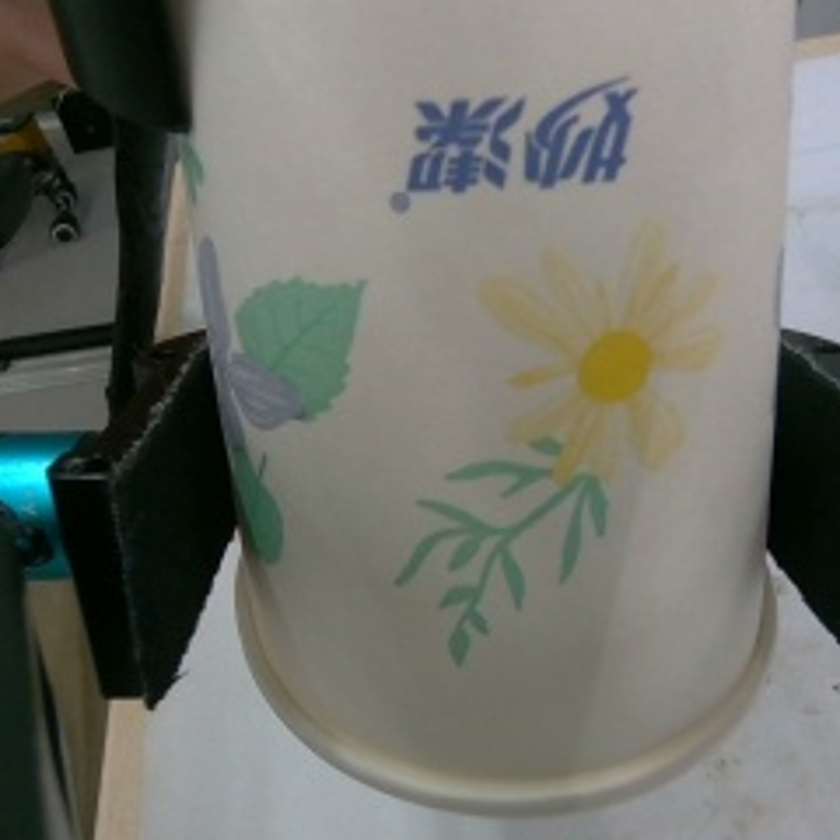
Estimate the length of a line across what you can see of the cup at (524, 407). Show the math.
Real span ≈ 6.1 cm
Endpoints: (222, 407), (771, 407)
Span in pixels = 771 - 222 = 549 px
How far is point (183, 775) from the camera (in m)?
0.198
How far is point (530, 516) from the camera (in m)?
0.076
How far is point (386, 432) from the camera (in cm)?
7.3
